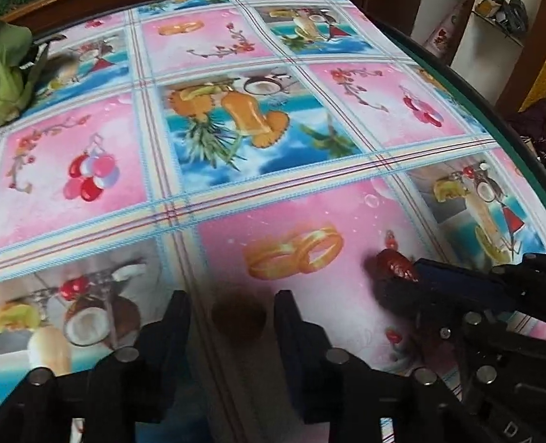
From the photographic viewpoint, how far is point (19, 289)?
113 millimetres

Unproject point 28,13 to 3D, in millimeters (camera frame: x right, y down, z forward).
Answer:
(-741, -685, 530)

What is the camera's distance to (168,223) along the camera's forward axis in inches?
5.77

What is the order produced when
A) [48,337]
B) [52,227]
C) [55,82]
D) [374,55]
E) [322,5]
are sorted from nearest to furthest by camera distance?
[48,337] → [52,227] → [55,82] → [374,55] → [322,5]

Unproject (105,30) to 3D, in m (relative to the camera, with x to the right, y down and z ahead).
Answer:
(-0.191, -0.234, 0.264)

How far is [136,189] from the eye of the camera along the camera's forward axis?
6.13 inches

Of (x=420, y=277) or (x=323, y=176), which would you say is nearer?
(x=420, y=277)

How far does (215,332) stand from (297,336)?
45mm

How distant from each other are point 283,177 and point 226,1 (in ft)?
0.98

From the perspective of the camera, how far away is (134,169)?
0.16 metres

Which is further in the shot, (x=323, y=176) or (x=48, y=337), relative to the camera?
(x=323, y=176)

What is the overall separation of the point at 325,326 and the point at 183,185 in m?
0.10

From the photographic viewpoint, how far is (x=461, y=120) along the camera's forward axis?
0.818 ft

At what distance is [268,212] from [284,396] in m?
0.09

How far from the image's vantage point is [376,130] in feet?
0.70

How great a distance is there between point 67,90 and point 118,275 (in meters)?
0.20

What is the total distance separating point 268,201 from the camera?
16.2 cm

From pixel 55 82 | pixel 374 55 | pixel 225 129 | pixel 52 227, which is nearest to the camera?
pixel 52 227

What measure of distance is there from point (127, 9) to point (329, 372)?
458mm

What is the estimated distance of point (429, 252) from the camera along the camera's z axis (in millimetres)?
158

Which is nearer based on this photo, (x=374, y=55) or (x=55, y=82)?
(x=55, y=82)

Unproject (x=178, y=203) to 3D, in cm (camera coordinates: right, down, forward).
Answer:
(-5.0, -1.0, 15.4)

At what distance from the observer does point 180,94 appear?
21.0cm
